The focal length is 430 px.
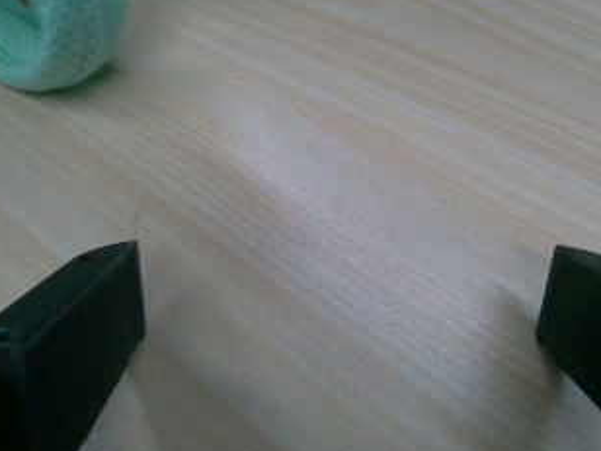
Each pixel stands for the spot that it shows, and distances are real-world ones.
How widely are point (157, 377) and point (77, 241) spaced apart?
0.043 meters

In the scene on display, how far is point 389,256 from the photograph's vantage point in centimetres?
10.7

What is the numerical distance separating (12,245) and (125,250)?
0.179 ft

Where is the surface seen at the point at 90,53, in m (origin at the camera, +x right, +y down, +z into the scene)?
(-0.058, -0.048, 0.117)

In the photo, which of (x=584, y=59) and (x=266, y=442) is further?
(x=584, y=59)

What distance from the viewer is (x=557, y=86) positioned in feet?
0.439

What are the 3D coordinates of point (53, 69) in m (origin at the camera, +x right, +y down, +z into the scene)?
(-0.069, -0.044, 0.118)

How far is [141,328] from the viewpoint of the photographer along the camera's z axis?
0.311ft

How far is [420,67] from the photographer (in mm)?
138

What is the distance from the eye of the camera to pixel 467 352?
9.6 centimetres

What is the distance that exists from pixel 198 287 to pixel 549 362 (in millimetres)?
83

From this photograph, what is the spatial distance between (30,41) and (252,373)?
111 millimetres

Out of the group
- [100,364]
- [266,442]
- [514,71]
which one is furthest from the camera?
[514,71]

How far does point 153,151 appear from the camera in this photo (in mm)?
123

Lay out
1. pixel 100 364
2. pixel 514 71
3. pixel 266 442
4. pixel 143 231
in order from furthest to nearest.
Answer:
pixel 514 71, pixel 143 231, pixel 266 442, pixel 100 364

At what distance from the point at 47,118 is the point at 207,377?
94 mm

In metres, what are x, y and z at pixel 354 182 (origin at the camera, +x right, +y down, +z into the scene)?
(0.015, -0.012, 0.117)

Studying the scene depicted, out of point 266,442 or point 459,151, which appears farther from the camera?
point 459,151

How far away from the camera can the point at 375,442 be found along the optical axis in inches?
3.45

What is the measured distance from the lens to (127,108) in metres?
0.130

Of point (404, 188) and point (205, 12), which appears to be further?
point (205, 12)

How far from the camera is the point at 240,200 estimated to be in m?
0.115

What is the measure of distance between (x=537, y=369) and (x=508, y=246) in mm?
30
